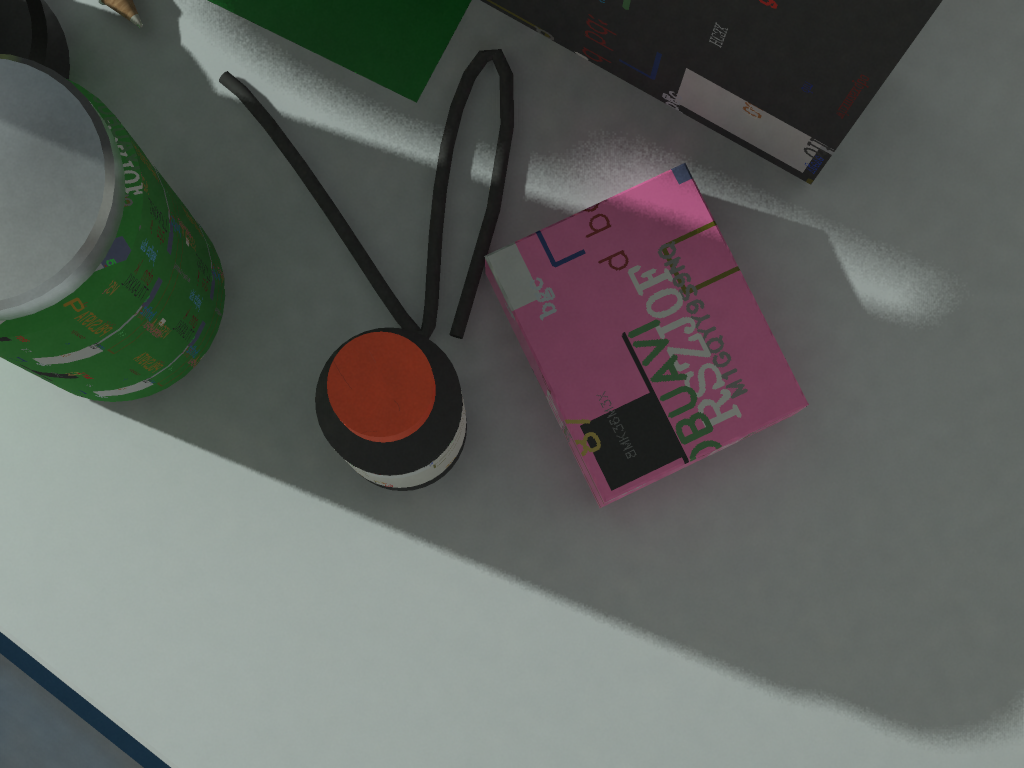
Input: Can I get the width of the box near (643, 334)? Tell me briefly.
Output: Somewhere near 0.076 metres.
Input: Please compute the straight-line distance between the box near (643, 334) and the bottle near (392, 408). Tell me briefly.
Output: approx 0.111 metres
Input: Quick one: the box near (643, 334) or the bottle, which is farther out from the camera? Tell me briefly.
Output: I think the box.
